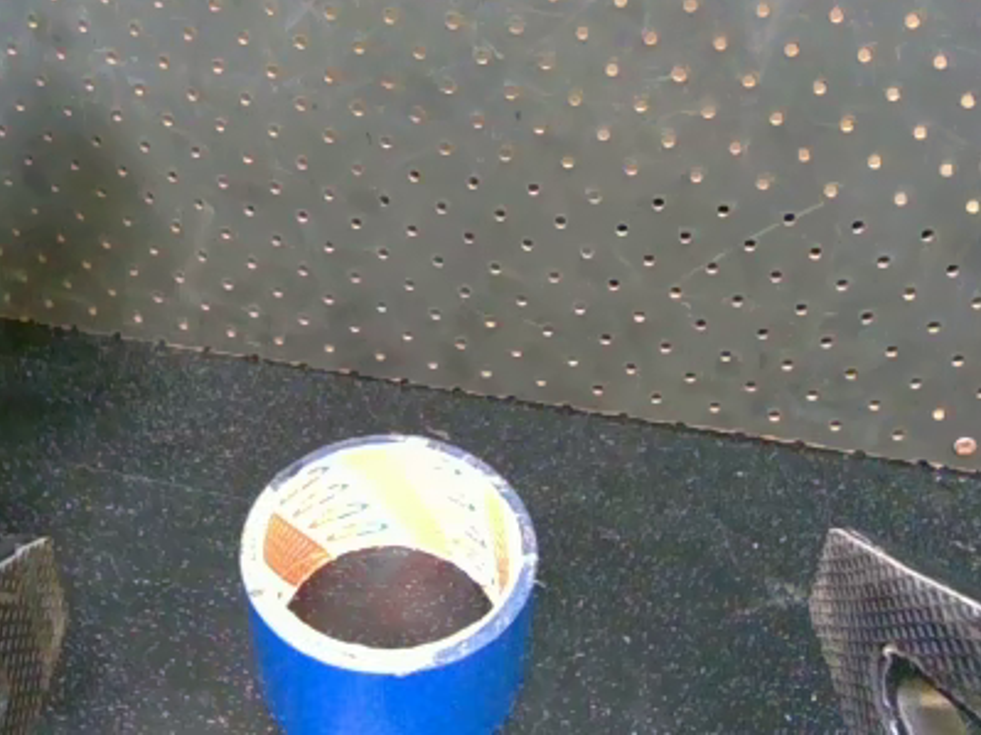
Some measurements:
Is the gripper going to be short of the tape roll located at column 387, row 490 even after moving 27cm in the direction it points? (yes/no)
No

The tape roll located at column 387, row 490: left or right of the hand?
My answer: left.

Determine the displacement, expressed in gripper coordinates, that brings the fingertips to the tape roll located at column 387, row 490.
Go 2.2cm left, 12.3cm down and 14.8cm forward.

